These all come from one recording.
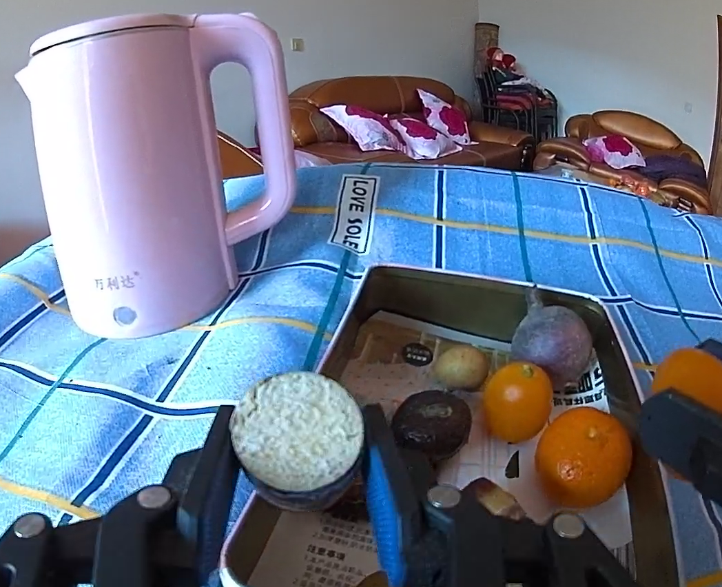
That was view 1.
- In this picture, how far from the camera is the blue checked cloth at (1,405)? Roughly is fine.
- 7 inches
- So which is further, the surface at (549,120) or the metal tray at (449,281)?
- the surface at (549,120)
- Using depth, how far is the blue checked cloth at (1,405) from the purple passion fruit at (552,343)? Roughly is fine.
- 13 inches
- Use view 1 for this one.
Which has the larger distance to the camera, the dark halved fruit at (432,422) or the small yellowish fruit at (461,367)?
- the small yellowish fruit
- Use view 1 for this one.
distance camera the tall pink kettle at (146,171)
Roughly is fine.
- 9 inches
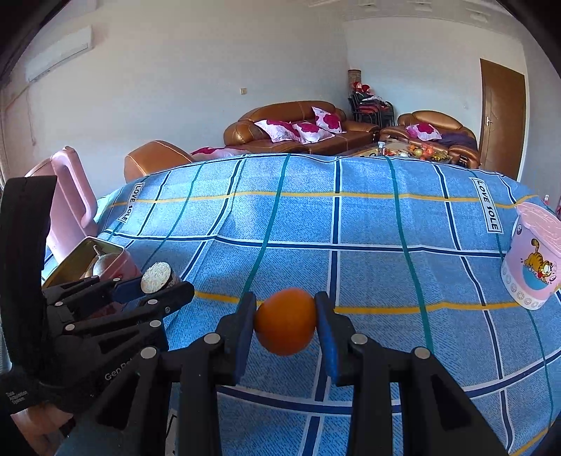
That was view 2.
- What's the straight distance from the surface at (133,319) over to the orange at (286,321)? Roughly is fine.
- 3 inches
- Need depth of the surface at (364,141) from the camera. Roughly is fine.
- 101 inches
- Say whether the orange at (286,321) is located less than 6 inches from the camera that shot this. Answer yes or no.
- yes
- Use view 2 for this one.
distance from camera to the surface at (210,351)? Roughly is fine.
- 3 inches
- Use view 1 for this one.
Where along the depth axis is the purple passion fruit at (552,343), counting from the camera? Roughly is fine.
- 8 inches
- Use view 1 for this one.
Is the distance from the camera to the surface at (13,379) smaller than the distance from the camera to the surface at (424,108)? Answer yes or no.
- yes
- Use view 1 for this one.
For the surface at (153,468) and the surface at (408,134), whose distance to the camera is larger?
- the surface at (408,134)
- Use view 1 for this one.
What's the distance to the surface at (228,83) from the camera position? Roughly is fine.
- 84 inches
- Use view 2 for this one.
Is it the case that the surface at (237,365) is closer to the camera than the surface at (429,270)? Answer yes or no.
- yes
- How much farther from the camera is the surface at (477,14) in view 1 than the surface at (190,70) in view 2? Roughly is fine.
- 80 inches
